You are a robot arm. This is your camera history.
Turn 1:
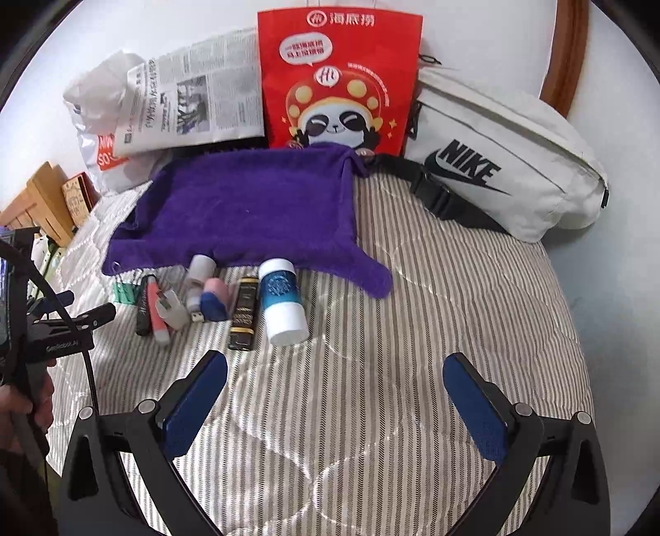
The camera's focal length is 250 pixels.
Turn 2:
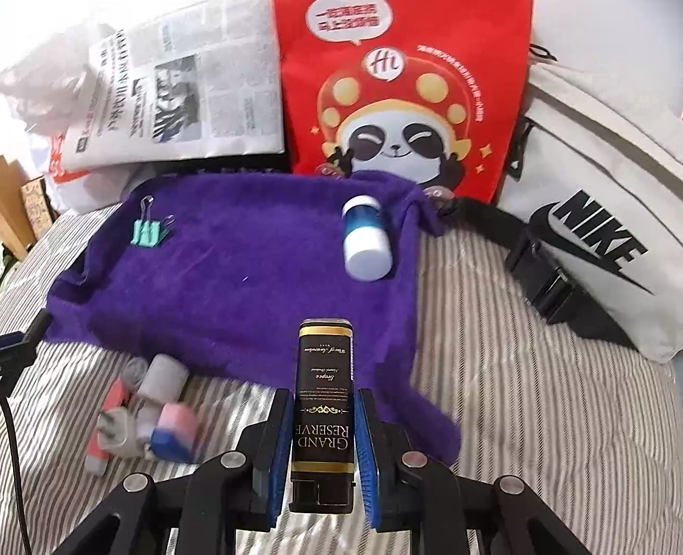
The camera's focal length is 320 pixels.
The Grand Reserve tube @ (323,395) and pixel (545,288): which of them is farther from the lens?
pixel (545,288)
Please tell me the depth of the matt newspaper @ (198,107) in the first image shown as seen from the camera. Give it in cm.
30.2
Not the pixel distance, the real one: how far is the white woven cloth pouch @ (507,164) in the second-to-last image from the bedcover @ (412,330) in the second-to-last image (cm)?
25.4
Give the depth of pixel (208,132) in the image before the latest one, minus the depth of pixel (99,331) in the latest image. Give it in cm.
12.5
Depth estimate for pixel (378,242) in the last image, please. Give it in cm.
24.5
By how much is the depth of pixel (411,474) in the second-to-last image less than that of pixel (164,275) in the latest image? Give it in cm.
11.8
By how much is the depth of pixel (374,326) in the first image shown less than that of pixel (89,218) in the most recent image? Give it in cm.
14.2
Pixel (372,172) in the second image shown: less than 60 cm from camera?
yes
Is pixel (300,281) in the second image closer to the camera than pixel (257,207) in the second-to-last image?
yes
